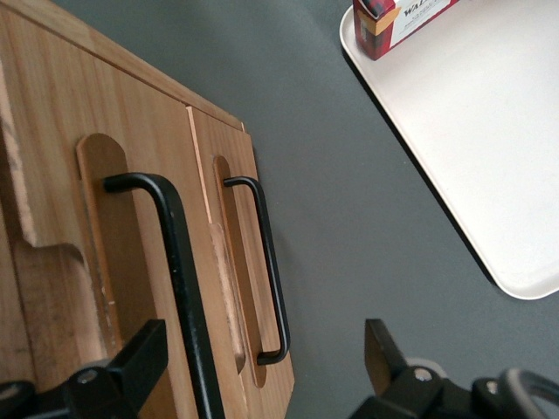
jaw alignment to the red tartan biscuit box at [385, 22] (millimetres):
right 101, then up 203
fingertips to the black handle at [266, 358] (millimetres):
166
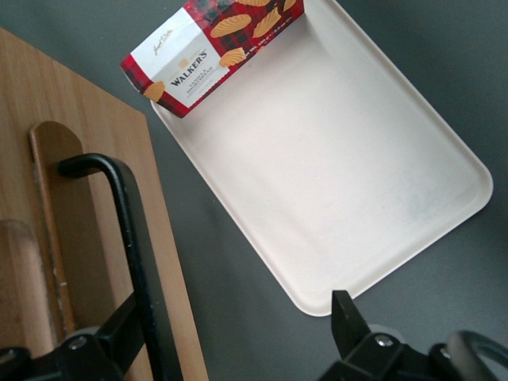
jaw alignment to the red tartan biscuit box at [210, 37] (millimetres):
left 42, then up 194
